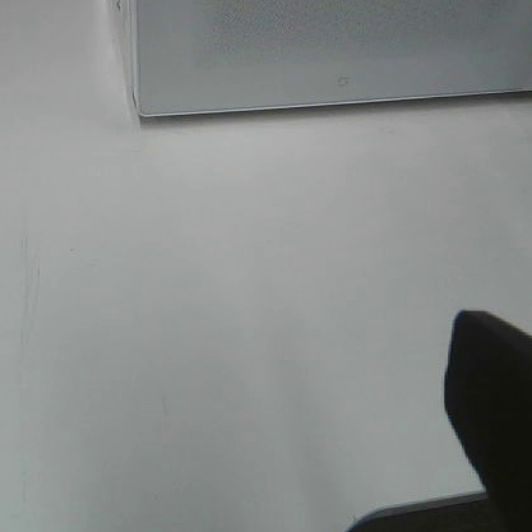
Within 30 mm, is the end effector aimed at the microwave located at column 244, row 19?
nope
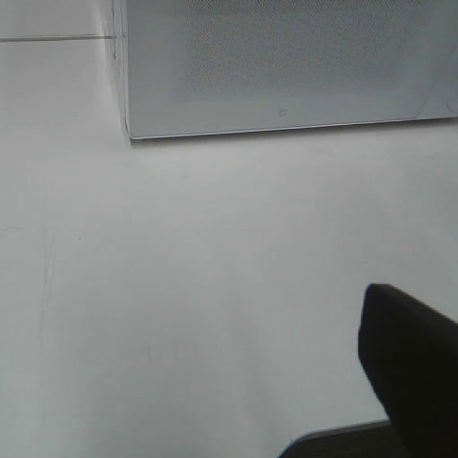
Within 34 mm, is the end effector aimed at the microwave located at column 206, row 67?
nope
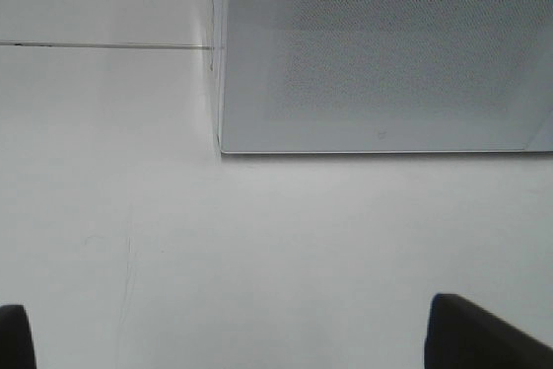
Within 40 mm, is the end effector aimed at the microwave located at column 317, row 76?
nope
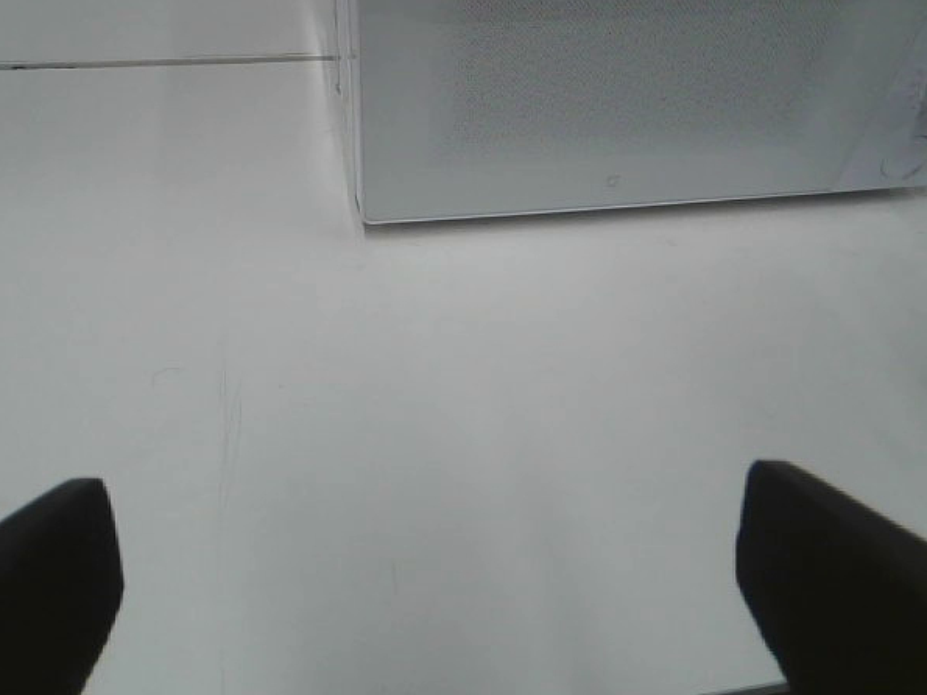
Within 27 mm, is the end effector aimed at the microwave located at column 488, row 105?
nope
